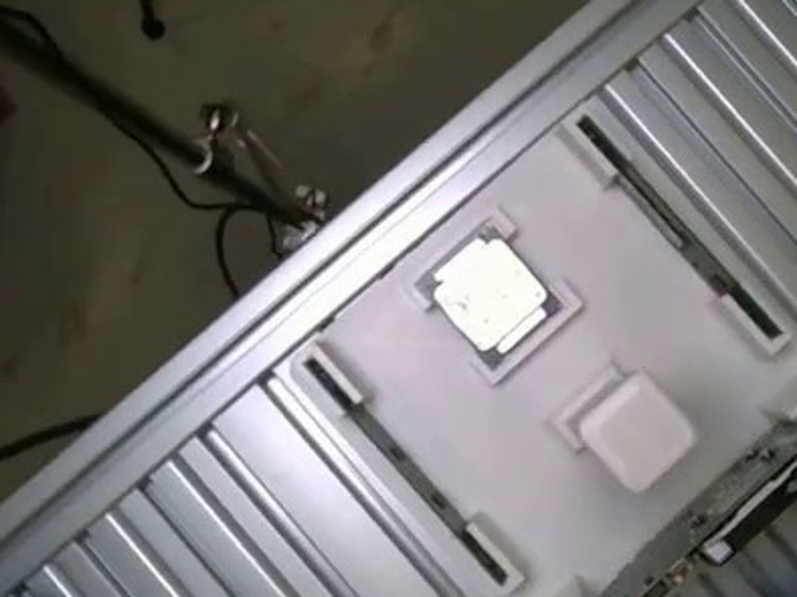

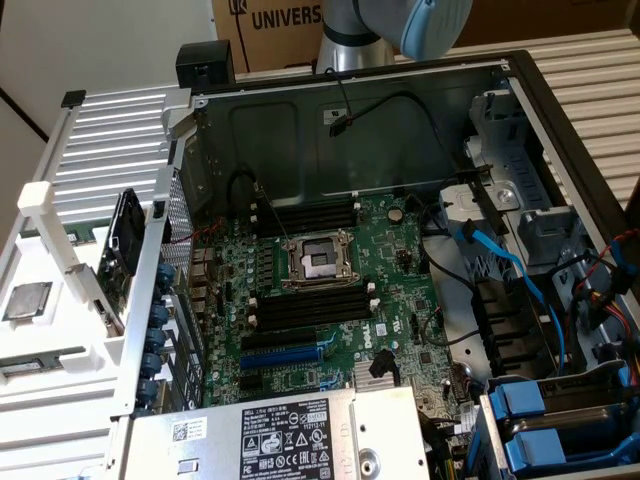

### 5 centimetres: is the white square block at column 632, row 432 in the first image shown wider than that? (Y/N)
N.

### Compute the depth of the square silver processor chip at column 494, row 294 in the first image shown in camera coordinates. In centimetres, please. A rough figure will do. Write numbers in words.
Thirty-seven centimetres.

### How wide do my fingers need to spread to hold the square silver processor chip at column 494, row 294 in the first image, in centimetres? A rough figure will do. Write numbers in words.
Five centimetres.

